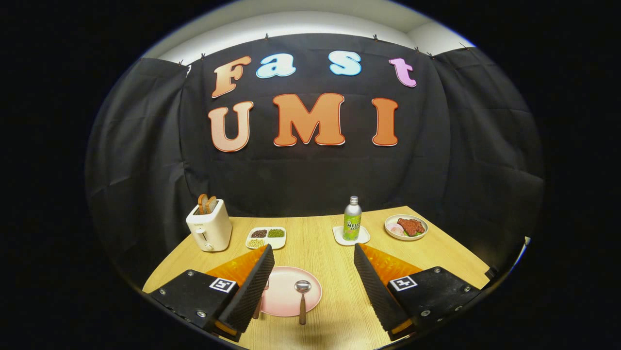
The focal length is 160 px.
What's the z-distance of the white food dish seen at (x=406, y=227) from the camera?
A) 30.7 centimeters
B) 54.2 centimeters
B
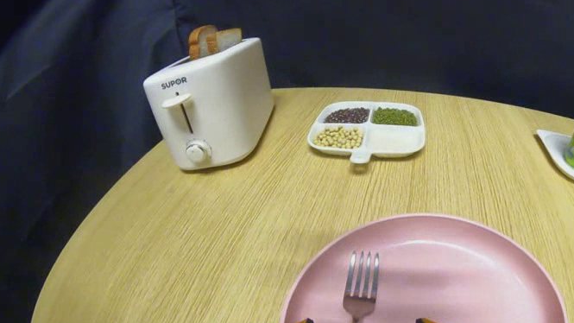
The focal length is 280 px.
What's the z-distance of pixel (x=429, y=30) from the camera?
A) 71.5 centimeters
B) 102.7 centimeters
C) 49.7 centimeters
C
